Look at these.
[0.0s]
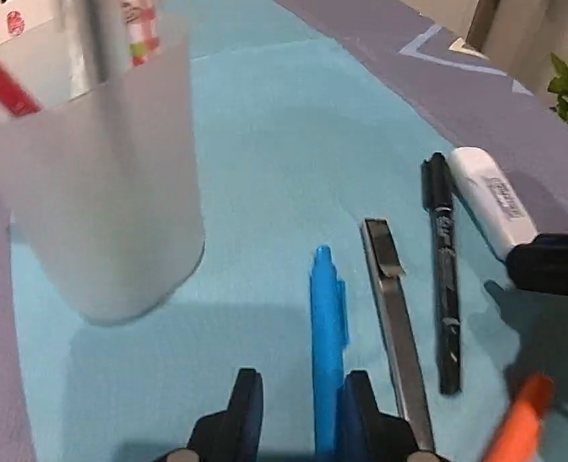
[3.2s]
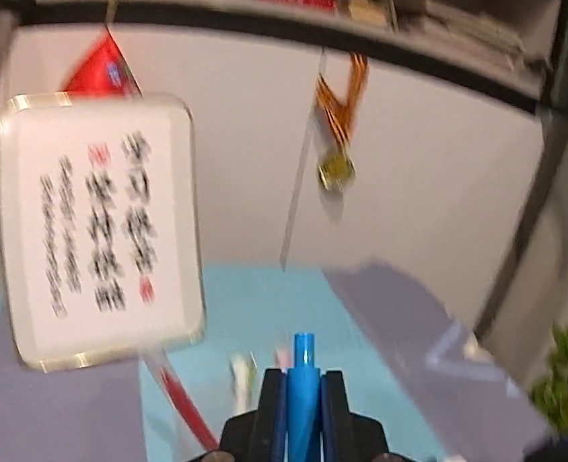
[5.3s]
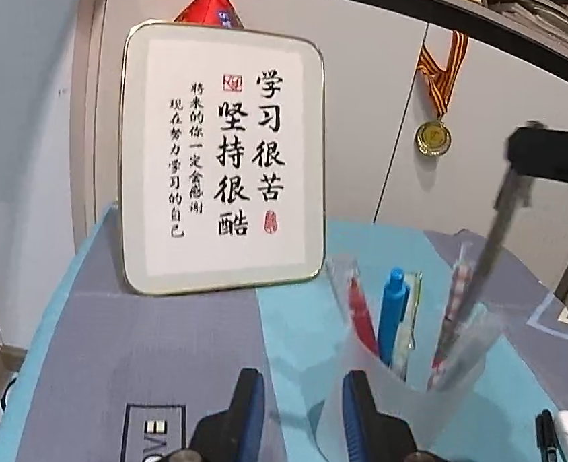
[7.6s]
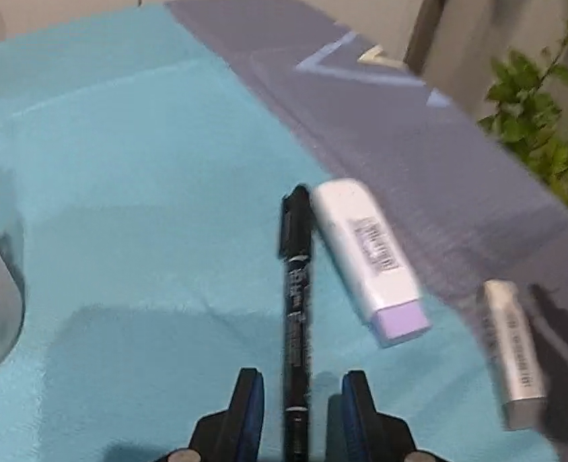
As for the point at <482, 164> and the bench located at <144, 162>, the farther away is the point at <482, 164>.
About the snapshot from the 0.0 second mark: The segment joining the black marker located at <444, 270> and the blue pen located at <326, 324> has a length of 0.062m.
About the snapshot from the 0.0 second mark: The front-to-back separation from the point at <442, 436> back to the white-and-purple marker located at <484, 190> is 0.065m.
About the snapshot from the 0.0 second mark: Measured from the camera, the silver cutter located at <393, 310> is 0.154m away.
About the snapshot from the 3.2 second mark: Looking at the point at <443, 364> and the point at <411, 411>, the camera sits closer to the point at <411, 411>.
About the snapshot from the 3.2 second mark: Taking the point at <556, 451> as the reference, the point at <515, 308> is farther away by 0.802m.
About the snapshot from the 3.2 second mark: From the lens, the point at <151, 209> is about 0.380m away.
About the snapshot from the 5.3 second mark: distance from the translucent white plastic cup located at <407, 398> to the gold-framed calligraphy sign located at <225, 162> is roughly 0.257m
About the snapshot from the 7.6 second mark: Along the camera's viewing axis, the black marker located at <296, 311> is 0.151m out.
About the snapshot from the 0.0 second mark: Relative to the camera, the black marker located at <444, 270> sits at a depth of 0.168m.
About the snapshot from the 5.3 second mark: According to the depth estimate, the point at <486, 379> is 0.314m from the camera.
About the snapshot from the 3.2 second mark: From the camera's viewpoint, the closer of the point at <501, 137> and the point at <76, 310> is the point at <76, 310>.
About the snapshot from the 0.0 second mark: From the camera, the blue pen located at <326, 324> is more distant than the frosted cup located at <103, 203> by 0.036m.
